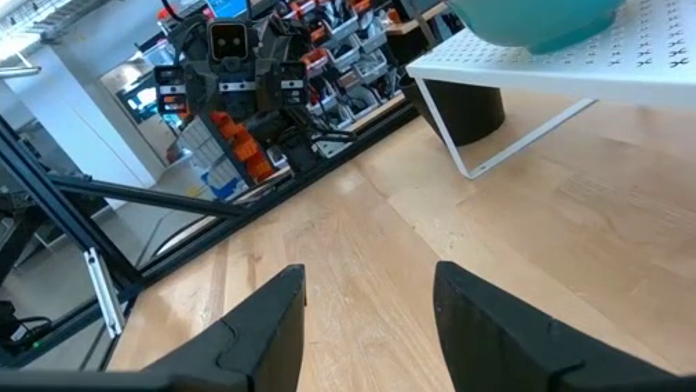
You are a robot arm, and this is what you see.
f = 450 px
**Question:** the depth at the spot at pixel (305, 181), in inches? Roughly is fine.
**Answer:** About 29 in.

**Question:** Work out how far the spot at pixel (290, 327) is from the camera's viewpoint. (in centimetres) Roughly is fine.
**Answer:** Roughly 8 cm.

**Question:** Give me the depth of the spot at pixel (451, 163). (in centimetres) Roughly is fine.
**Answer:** Estimated at 53 cm.

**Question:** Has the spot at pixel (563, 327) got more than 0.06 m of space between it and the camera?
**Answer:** yes

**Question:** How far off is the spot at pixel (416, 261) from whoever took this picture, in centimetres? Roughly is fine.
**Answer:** Approximately 40 cm.

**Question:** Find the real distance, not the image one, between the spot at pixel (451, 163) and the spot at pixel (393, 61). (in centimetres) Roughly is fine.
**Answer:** Somewhere around 208 cm.

